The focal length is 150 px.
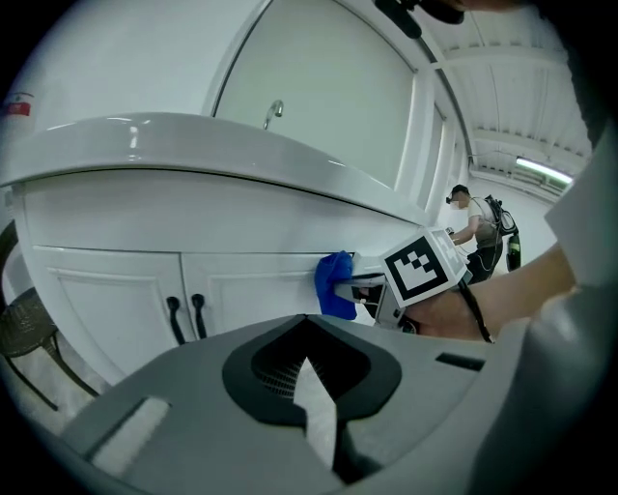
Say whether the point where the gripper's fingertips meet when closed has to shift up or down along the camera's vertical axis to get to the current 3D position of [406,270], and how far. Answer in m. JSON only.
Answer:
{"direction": "up", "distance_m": 0.027}

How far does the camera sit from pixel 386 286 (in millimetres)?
160

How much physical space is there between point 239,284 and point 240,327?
0.323 feet

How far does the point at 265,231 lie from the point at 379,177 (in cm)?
130.1

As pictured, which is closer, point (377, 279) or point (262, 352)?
point (262, 352)

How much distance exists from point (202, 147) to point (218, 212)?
7.1cm

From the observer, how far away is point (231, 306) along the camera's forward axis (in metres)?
0.204

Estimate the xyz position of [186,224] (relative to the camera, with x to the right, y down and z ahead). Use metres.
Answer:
(-0.135, -0.022, 0.134)

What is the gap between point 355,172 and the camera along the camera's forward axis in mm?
190

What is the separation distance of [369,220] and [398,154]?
1405 millimetres

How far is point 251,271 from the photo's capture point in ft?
0.646

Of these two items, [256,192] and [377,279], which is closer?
[256,192]

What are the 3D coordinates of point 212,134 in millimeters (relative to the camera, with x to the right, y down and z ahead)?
(-83, -96, 96)

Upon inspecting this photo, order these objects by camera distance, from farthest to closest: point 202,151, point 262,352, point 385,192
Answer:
1. point 385,192
2. point 202,151
3. point 262,352

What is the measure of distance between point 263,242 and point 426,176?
1.908 metres

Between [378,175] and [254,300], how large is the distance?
131.9 centimetres

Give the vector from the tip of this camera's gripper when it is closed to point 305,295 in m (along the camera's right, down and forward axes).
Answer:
(-0.013, 0.045, 0.164)

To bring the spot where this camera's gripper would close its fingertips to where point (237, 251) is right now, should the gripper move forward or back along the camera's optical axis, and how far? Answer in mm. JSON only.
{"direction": "forward", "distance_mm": 66}

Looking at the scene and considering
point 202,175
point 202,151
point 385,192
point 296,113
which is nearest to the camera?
point 202,151

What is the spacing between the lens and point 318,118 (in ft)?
2.366

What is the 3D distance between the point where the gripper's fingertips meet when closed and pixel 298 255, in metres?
0.123

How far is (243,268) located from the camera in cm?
19.0

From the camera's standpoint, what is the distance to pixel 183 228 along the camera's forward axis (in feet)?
0.439

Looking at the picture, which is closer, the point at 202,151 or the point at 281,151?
the point at 202,151

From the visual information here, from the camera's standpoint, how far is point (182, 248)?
141mm

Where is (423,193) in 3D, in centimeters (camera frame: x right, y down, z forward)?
(126.8, -56.1, 130.9)

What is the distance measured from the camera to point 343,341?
0.225 ft
